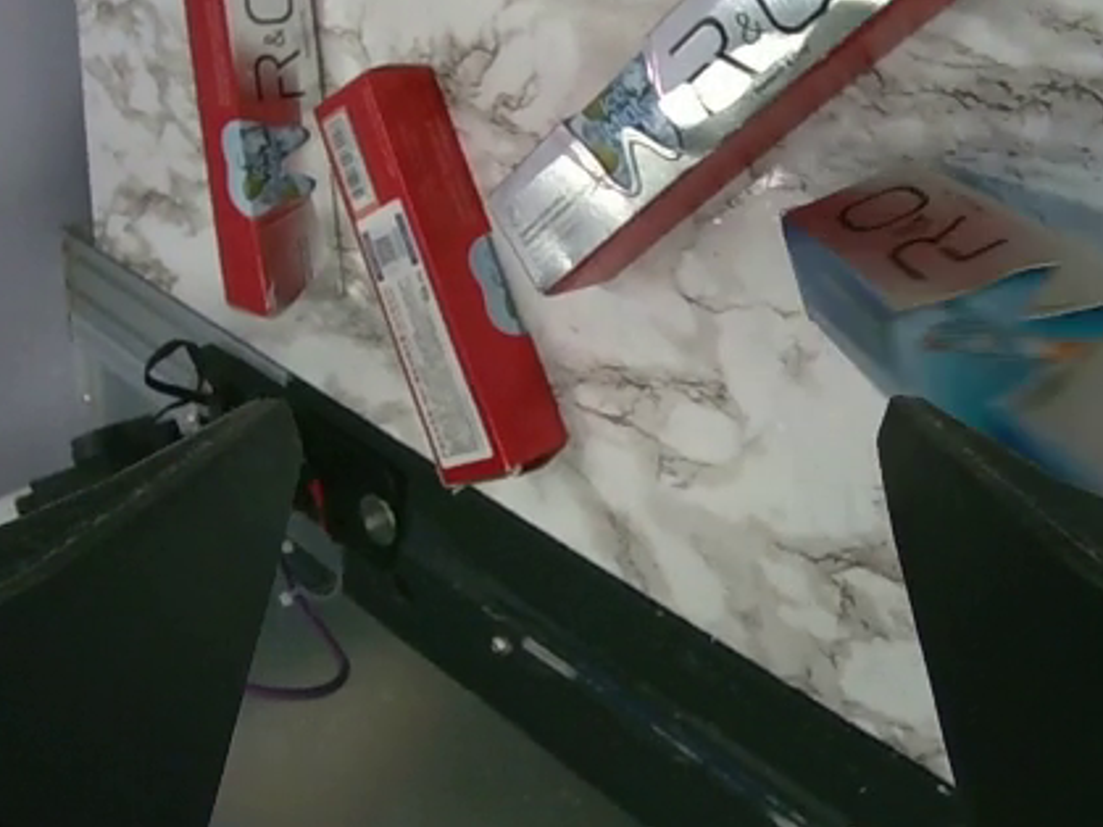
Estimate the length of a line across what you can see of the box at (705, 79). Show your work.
True span ~ 5.7 cm
Edges: (660, 24), (763, 151)
Apparent span = sqrt((763 - 660)**2 + (151 - 24)**2) = 164 px
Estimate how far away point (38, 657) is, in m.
0.08
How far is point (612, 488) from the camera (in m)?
0.47
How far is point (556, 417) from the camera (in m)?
0.47
